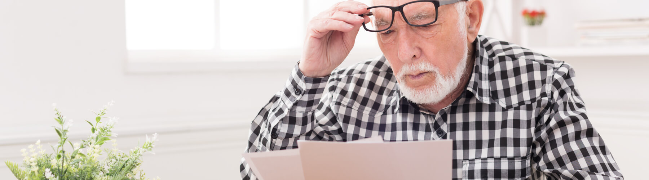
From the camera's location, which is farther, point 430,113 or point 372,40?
point 372,40

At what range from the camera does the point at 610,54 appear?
6.24ft

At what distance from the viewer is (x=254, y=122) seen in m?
1.32

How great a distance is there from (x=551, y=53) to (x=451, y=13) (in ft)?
3.79

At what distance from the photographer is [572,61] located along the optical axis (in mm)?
2234

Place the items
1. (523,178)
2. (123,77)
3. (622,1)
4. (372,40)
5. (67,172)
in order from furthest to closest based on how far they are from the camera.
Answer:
(372,40), (622,1), (123,77), (523,178), (67,172)

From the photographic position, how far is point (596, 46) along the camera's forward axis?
197 centimetres

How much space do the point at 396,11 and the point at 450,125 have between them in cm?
37

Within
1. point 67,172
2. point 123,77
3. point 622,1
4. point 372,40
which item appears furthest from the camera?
point 372,40

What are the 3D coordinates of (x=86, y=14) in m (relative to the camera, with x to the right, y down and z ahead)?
(-0.81, -0.26, 1.62)

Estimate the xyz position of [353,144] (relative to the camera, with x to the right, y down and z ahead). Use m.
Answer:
(0.05, 0.09, 0.76)

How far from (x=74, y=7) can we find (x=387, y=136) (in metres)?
1.13

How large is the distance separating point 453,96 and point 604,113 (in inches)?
46.0

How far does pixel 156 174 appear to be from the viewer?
5.94 ft

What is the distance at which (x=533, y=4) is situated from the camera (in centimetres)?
235

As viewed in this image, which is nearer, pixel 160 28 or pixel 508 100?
pixel 508 100

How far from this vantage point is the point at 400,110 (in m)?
1.39

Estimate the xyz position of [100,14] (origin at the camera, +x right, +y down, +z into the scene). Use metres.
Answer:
(-0.78, -0.26, 1.65)

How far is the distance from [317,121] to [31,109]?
0.95 metres

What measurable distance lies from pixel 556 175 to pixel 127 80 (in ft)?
4.68

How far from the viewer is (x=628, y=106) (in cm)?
202

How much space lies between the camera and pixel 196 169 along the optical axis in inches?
75.5

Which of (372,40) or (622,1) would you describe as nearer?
(622,1)
